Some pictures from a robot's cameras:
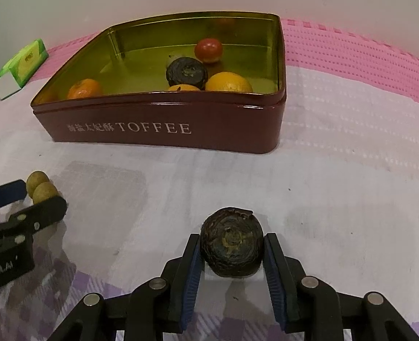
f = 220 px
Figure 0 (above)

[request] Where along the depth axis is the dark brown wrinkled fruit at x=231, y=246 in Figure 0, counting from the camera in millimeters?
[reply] 105
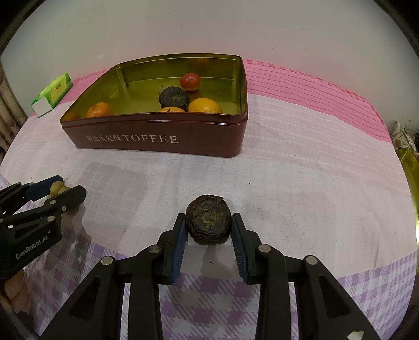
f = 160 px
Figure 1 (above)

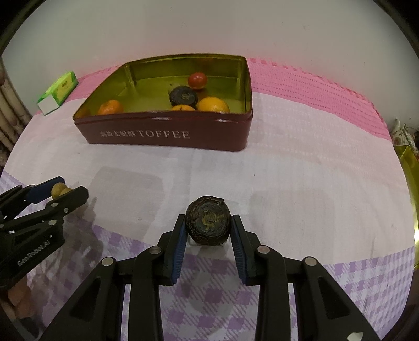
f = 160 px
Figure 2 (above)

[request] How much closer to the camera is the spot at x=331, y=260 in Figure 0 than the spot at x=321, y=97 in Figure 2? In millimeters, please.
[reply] 126
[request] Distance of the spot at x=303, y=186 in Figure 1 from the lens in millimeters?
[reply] 142
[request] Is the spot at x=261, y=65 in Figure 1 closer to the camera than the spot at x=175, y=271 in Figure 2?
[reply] no
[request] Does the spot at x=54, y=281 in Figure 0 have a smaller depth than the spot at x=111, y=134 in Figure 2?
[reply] yes
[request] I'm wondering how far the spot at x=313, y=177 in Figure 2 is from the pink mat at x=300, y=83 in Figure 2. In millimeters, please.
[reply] 231
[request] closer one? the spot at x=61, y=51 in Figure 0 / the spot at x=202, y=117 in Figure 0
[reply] spot at x=202, y=117 in Figure 0
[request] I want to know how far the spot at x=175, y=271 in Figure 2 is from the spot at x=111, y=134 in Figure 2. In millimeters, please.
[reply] 176
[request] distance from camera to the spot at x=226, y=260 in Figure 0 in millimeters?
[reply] 104
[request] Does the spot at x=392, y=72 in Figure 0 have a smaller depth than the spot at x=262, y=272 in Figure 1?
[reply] no
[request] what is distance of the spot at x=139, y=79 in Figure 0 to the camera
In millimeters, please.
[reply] 235
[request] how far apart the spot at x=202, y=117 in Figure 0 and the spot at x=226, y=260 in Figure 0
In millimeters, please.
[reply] 86
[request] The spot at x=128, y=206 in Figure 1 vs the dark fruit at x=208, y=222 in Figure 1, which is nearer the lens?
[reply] dark fruit at x=208, y=222 in Figure 1
